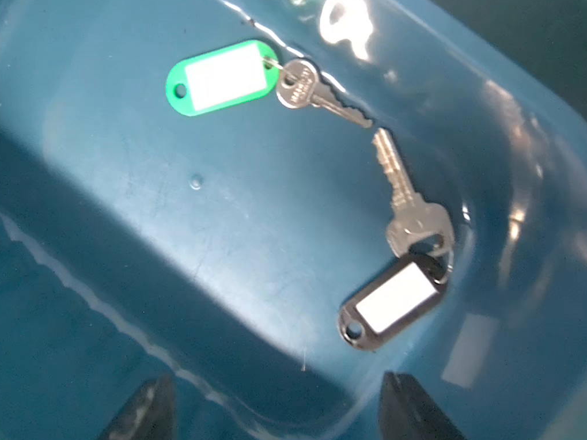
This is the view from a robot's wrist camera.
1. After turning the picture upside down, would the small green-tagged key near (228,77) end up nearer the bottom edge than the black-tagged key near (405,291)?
yes
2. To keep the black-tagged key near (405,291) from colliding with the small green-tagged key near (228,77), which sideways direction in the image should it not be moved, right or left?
left
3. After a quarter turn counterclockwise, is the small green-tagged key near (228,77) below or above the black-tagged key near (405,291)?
below
